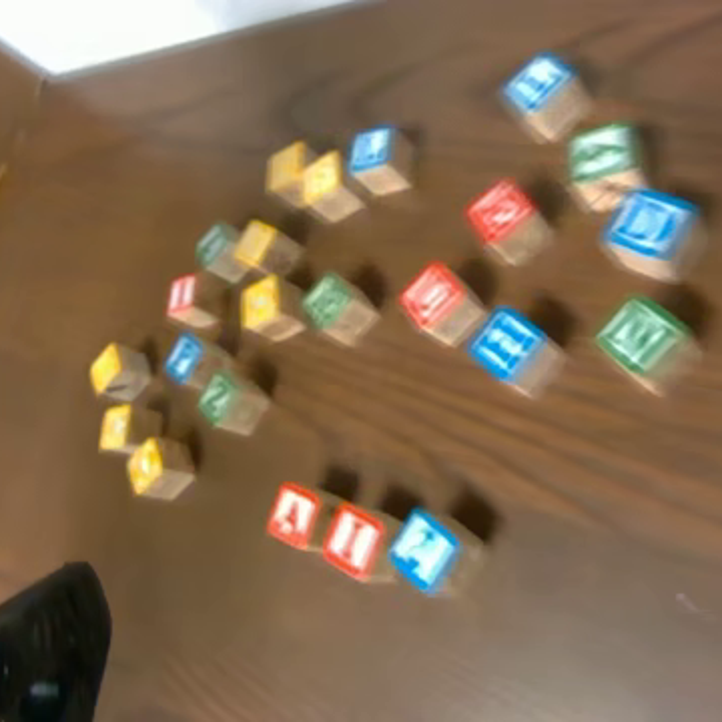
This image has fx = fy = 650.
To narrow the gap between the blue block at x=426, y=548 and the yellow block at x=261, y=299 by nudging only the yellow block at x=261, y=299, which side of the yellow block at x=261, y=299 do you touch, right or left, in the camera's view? left
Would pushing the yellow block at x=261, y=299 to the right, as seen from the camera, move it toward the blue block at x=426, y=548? yes
